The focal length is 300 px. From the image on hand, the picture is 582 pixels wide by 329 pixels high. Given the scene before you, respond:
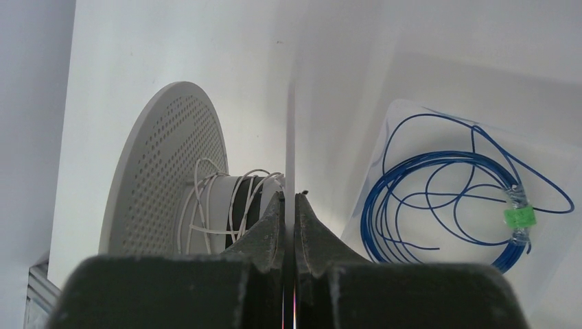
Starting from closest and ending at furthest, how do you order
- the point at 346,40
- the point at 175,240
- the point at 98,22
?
the point at 175,240 < the point at 346,40 < the point at 98,22

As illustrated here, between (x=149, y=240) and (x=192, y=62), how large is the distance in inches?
13.44

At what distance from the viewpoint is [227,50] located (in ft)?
1.253

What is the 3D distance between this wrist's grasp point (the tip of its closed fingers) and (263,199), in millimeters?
19

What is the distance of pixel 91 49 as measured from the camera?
0.518 meters

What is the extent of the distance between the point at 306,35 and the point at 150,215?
274mm

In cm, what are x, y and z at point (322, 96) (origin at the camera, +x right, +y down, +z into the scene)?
(3.2, -7.4, 32.5)

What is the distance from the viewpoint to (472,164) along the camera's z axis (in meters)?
0.261

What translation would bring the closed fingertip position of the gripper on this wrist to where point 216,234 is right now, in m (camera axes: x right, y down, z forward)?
(-0.039, 0.020, 0.005)

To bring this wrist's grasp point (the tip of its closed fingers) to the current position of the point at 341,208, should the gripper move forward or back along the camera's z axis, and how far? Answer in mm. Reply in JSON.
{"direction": "forward", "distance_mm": 171}

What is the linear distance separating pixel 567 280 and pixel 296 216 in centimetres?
26.5

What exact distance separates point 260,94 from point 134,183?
265mm

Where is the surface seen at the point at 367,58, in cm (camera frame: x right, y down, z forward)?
(7.6, -10.8, 30.1)

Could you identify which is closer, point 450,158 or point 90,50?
point 450,158

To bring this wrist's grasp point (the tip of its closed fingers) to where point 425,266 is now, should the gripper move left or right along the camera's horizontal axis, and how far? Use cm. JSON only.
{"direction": "right", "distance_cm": 1.6}

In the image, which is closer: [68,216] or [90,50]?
[90,50]

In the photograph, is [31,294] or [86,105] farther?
[31,294]

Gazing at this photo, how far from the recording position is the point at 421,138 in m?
0.281

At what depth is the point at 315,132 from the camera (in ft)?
1.086

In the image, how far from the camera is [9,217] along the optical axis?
1.930 feet

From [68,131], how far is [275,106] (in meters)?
0.462

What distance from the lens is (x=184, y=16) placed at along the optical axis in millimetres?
414

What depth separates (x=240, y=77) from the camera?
14.75 inches

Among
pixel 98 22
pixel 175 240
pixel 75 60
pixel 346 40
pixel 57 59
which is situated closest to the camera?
pixel 175 240

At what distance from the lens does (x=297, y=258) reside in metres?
0.071

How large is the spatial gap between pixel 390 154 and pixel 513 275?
0.479 feet

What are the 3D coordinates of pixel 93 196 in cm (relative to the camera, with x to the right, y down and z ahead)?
(-36.2, 5.8, 53.1)
